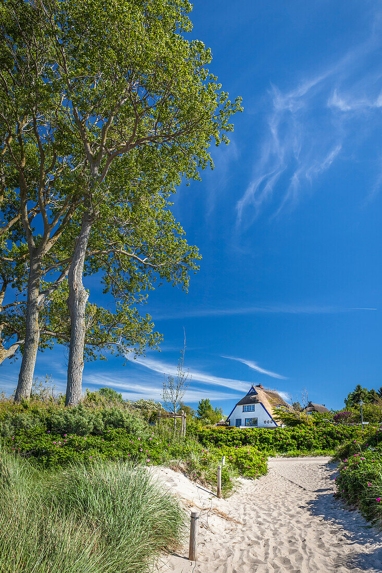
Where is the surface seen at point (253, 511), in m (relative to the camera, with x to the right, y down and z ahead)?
(1.39, 5.05, 7.43)

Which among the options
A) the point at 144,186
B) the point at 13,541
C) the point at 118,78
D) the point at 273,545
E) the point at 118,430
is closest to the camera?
the point at 13,541

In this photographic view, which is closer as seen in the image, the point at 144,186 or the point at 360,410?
the point at 144,186

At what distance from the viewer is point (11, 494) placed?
13.5ft

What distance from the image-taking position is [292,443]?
55.4ft

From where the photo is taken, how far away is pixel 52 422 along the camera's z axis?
9039 mm

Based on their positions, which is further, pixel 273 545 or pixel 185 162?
pixel 185 162

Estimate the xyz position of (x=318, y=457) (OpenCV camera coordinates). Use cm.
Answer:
(584, 781, 1513)

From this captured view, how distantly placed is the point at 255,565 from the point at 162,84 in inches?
579

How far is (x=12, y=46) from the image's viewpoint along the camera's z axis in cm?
1390

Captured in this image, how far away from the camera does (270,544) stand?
5508 mm

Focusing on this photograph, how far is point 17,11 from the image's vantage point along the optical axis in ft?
43.0

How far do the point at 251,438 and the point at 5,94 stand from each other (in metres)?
19.9

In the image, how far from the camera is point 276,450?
645 inches

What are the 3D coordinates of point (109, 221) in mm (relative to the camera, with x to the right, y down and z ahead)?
(-3671, -2911, 14836)

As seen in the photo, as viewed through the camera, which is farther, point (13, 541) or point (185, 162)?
point (185, 162)

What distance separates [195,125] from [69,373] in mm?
11393

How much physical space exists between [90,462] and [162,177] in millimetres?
13822

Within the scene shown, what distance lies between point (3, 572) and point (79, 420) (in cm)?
643

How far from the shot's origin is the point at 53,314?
1872 centimetres

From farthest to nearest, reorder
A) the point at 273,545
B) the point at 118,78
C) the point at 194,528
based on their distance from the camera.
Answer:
the point at 118,78 → the point at 273,545 → the point at 194,528

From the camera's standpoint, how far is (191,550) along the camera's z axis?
466 cm

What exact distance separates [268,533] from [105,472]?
10.9 ft
